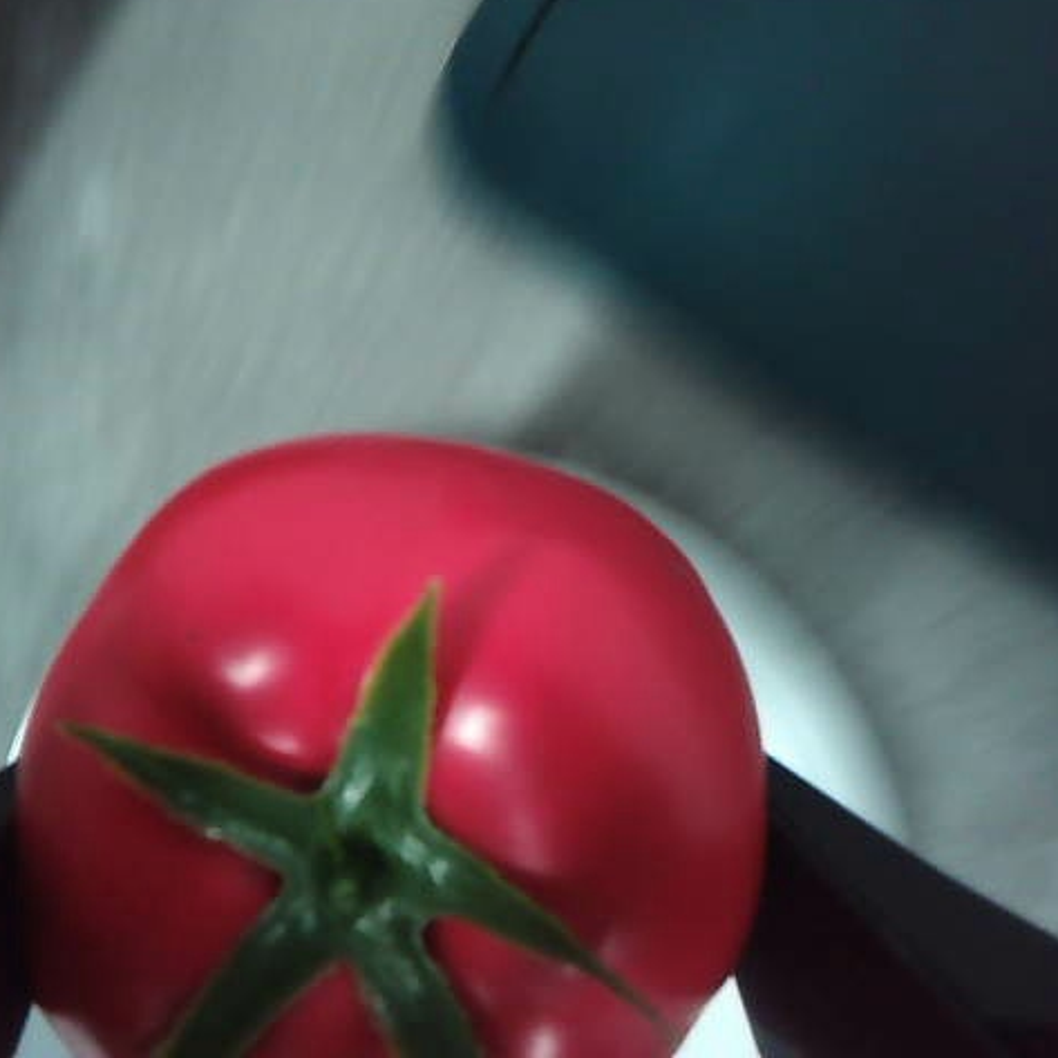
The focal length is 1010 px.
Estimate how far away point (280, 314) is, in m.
0.23
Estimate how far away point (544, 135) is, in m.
0.21
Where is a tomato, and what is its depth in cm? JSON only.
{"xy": [551, 877], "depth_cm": 7.5}
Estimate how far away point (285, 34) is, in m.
0.23
